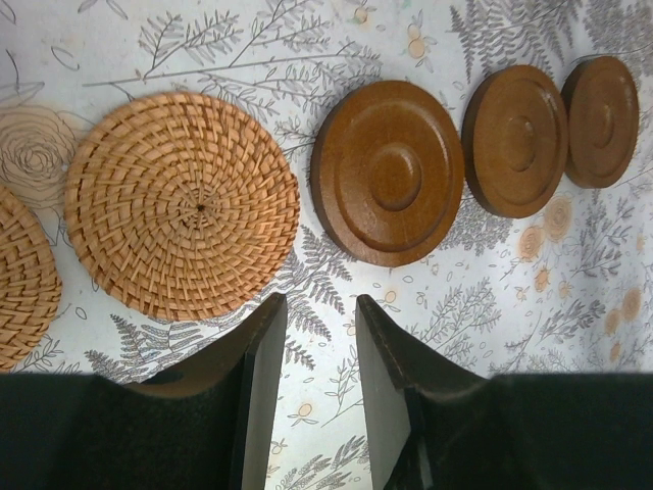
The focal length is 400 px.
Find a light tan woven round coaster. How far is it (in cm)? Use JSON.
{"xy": [182, 196], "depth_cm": 18.3}
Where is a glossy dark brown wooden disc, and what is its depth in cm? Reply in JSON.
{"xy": [386, 162], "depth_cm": 23.7}
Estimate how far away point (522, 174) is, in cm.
29.7
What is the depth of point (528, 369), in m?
0.348
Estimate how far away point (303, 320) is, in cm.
23.0
